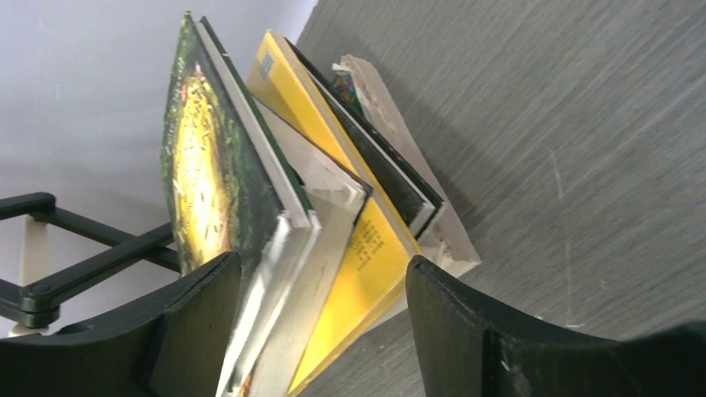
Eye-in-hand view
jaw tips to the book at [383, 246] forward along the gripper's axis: 1.6 centimetres.
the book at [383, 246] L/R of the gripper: Right.
